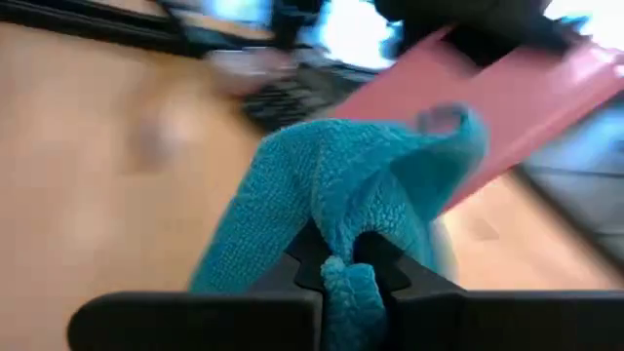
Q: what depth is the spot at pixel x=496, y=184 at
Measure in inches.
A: Roughly 19.3 inches
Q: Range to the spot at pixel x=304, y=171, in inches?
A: Roughly 3.8 inches
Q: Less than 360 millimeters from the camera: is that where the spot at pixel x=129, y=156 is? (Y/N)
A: Y
